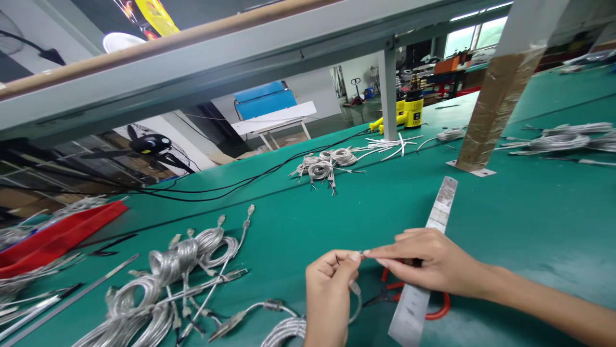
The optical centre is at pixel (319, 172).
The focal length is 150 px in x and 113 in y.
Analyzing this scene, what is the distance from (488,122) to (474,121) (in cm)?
2.5

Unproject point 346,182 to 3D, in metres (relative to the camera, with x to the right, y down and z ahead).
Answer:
(0.088, 0.042, 0.488)

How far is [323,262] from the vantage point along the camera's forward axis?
0.192m

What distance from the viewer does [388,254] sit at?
0.177 m

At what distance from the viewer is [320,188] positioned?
0.501 m

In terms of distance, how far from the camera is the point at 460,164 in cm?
41.2

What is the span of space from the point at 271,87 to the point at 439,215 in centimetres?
260.5

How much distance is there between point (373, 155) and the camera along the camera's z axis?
612 mm

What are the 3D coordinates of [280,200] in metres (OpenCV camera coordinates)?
(-0.130, 0.124, 0.496)

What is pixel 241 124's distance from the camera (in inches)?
95.31

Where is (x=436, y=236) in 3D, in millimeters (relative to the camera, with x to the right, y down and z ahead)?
(133, 97, 171)

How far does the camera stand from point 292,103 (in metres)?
2.270

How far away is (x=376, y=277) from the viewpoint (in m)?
0.249

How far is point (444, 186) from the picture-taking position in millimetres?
299
